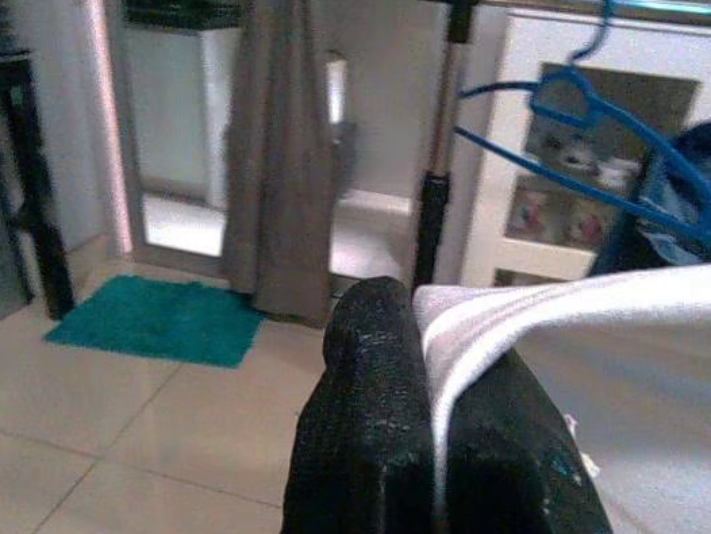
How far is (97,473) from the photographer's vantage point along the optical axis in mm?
954

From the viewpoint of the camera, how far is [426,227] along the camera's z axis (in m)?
0.626

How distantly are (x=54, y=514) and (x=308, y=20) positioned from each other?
1.043 metres

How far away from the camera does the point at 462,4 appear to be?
50.0 cm

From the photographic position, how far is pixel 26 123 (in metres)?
1.116

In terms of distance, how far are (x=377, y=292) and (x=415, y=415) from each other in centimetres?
2.9

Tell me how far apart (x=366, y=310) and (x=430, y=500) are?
0.093 feet

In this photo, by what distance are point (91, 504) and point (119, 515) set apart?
55 mm

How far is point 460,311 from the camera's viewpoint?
0.252 ft

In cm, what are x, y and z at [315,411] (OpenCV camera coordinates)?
(-0.5, 1.7, 6.7)

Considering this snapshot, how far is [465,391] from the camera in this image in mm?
65

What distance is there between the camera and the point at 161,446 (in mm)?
998

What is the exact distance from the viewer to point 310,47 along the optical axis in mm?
1189

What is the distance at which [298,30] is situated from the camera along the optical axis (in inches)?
46.91

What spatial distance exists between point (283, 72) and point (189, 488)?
0.872 m

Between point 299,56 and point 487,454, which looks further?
point 299,56

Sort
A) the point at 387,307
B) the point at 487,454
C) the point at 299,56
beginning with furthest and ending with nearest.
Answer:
the point at 299,56 > the point at 387,307 > the point at 487,454

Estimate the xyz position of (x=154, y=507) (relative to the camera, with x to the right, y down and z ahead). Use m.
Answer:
(-0.328, 0.394, 0.909)

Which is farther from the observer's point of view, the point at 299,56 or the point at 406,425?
the point at 299,56

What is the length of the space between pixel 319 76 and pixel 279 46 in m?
0.122

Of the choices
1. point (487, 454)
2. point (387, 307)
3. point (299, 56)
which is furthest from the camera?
point (299, 56)

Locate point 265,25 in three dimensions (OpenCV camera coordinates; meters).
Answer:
(-0.198, -0.534, 1.217)

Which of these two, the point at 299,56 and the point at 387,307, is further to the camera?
the point at 299,56
